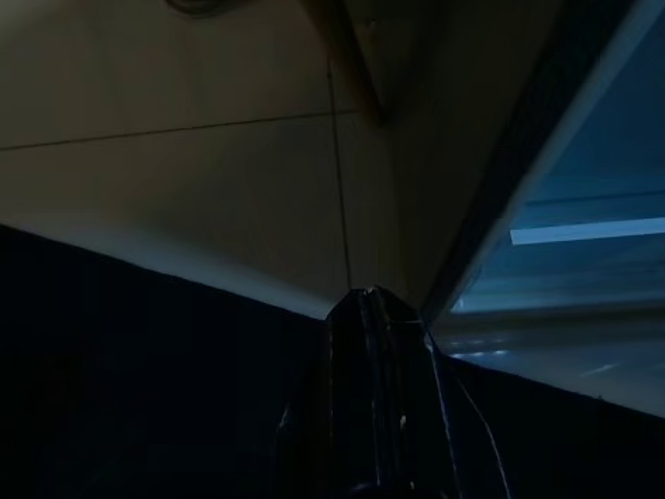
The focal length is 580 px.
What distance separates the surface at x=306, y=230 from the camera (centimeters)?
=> 75.7cm
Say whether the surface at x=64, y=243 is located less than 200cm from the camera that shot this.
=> yes
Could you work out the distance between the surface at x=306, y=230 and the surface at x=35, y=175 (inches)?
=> 16.1in
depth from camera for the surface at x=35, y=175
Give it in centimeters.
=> 82.0cm
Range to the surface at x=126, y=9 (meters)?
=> 0.891m
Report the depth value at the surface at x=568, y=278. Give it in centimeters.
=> 59.4cm
